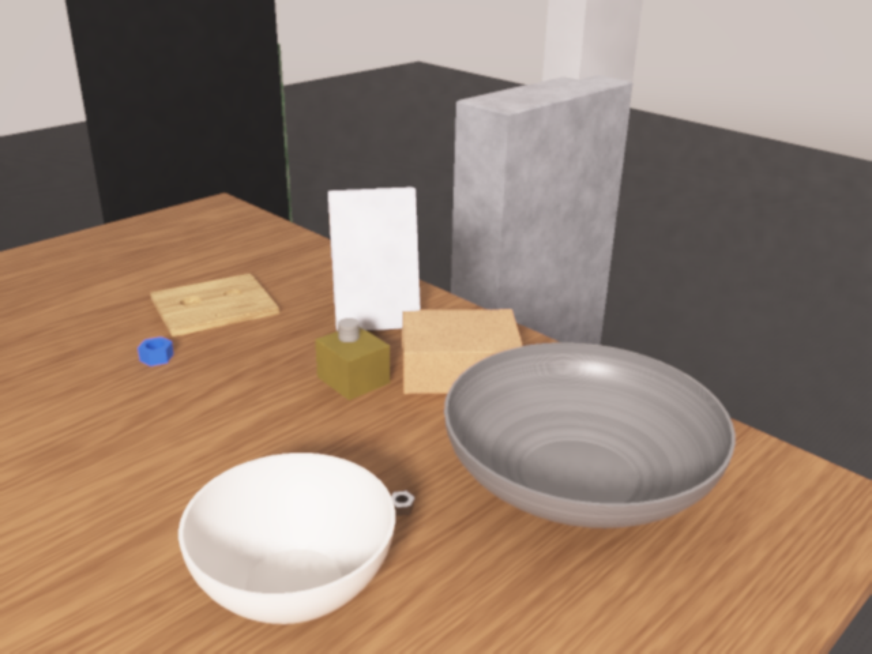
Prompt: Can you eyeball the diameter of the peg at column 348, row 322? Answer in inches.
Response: 0.9 inches.

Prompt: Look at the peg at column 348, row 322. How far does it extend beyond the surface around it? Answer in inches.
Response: 0.7 inches.

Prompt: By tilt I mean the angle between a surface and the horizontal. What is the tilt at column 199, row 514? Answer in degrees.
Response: 77°.

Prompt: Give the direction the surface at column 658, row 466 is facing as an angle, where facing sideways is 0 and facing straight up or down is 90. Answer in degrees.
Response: 64°.

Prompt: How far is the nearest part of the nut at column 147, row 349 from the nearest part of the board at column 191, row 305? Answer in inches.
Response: 1.2 inches.

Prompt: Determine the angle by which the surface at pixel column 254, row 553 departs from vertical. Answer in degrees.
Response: 49°.

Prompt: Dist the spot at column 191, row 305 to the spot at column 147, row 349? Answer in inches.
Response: 5.5 inches.

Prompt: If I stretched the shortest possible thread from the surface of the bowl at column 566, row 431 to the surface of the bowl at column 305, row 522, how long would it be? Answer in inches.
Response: 3.0 inches.

